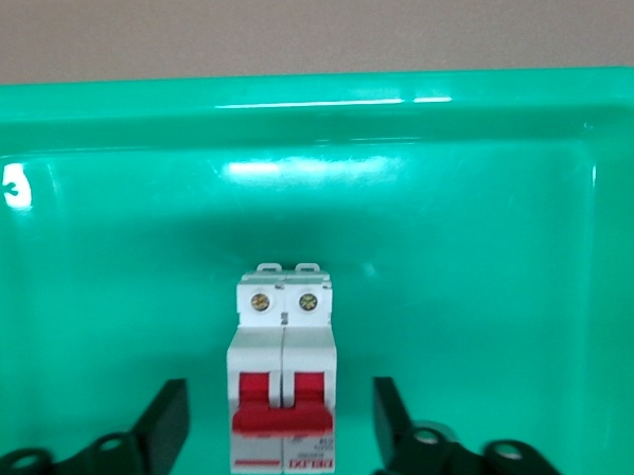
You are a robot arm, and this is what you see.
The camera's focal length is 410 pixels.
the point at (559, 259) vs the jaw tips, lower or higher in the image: Higher.
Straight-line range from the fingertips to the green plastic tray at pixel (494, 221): 124 mm.
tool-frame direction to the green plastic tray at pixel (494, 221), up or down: Up.
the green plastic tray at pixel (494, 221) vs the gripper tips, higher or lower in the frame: Higher.
